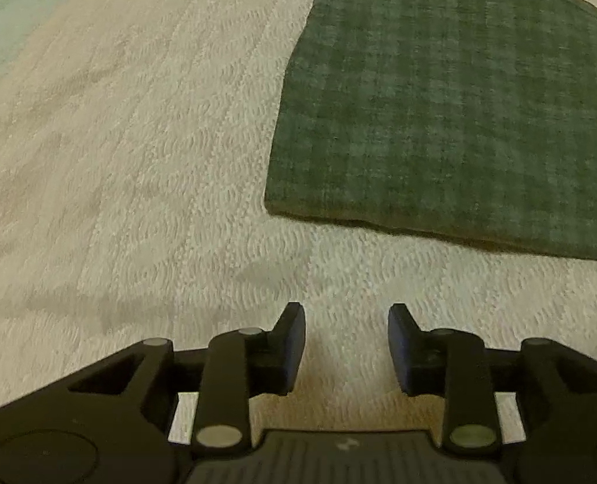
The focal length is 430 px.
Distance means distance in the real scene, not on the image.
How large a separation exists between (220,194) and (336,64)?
0.312 feet

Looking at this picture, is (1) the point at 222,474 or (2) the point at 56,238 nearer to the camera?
(1) the point at 222,474

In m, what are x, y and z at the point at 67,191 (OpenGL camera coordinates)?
(-0.146, 0.029, -0.244)

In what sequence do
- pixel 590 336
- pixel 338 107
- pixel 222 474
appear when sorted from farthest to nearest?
pixel 338 107 → pixel 590 336 → pixel 222 474

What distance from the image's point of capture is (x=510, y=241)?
189 mm

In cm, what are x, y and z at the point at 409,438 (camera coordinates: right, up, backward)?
(1.7, -3.2, -6.3)

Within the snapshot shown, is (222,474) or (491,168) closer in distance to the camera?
(222,474)

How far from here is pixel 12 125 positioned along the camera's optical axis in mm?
270

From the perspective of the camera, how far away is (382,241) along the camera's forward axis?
0.204m

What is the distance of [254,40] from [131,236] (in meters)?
0.139

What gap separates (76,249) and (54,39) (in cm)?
19.0

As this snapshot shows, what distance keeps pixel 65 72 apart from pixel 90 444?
0.300 metres

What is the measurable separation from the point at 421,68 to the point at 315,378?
170mm

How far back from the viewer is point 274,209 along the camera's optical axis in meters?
0.215

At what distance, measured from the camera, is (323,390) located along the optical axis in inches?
7.59

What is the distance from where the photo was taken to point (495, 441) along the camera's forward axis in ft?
0.191

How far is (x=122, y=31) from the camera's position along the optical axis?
274 millimetres

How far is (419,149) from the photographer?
207mm

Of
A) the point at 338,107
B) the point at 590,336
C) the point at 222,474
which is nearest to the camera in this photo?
the point at 222,474

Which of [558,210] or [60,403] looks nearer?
[60,403]

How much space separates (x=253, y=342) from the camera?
106mm

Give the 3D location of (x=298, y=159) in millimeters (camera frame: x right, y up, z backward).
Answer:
(0, 41, -215)

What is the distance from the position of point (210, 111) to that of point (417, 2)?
0.465 feet
